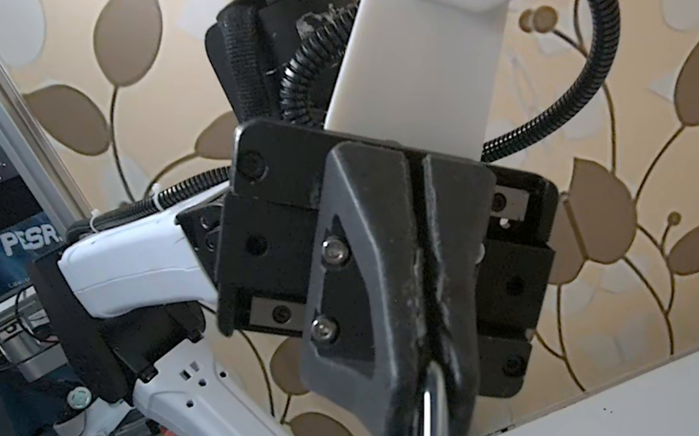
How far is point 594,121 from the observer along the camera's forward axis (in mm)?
662

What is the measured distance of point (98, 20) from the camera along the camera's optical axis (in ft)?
2.355

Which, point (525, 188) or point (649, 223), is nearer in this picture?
point (525, 188)

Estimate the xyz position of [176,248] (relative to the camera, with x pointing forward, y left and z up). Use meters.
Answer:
(0.346, 0.095, -0.018)

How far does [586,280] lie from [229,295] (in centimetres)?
63.4

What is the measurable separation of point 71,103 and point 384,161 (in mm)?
688

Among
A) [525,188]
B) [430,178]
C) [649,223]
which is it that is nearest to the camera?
[430,178]

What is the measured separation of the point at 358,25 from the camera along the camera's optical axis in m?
0.166

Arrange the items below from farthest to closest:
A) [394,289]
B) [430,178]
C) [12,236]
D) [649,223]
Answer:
[12,236] → [649,223] → [430,178] → [394,289]

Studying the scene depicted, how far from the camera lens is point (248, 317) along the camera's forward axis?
18.8 cm

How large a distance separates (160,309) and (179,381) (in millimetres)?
56

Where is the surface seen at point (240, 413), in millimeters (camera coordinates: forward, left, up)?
(469, 83, -148)

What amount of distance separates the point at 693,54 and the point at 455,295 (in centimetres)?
66.5

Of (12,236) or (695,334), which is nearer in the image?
(695,334)

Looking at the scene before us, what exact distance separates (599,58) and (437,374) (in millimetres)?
141

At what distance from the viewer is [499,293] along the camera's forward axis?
17.9 centimetres

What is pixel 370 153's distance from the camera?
6.06 inches

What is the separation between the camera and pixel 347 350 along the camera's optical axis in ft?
0.520

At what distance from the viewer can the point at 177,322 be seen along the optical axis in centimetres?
48.8

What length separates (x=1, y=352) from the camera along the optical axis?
0.888 metres

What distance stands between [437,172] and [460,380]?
65 mm

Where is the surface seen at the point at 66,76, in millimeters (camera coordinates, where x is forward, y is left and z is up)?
(739, 320, 151)
